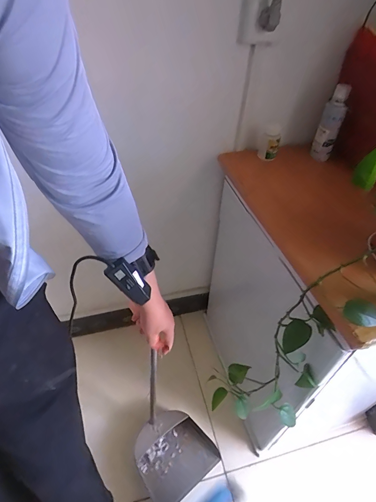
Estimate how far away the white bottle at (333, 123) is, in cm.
77.2
